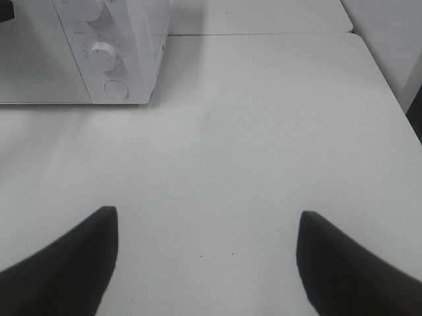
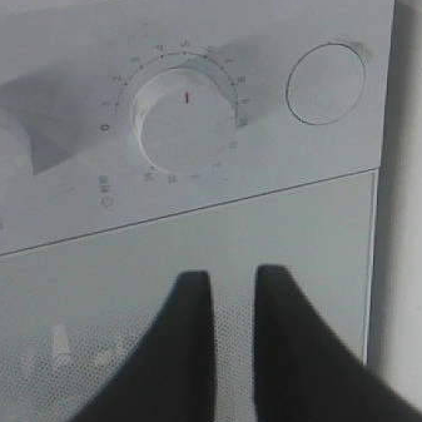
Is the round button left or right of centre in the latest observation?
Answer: Right.
